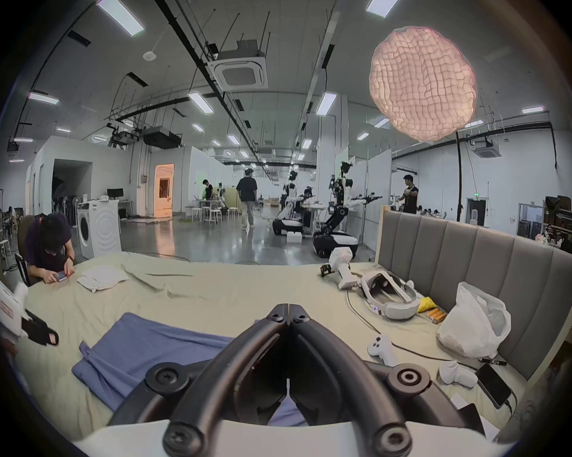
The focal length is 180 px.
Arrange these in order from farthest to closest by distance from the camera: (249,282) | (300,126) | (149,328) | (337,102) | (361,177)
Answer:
(300,126)
(337,102)
(361,177)
(249,282)
(149,328)

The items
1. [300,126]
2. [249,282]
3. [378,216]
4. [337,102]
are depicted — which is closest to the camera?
[249,282]

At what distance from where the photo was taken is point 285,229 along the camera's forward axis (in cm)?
397.6

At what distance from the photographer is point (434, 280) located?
0.547 meters

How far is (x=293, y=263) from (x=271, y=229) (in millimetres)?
2425

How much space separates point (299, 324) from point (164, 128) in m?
7.487

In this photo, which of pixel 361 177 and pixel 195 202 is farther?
pixel 195 202

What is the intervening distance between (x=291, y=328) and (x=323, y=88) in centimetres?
664.6

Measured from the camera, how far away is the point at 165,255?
226.3 cm

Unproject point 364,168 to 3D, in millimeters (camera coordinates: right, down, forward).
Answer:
(1623, -1249, 3268)

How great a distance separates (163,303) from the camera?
508 mm

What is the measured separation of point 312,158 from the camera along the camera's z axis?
7.114m

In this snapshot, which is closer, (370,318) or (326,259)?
(370,318)

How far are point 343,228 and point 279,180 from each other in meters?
3.802

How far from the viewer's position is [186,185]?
6123mm

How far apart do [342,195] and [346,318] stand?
2.270 metres

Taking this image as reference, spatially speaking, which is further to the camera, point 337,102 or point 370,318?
point 337,102

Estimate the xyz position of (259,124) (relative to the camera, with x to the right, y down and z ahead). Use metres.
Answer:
(-1.187, -4.634, 6.938)

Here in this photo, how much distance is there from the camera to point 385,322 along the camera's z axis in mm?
475

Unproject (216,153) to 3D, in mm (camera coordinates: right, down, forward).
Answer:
(-3129, -3344, 7026)

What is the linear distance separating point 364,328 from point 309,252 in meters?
2.418

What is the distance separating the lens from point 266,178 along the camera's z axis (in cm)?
702.0

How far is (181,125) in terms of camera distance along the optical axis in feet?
18.609
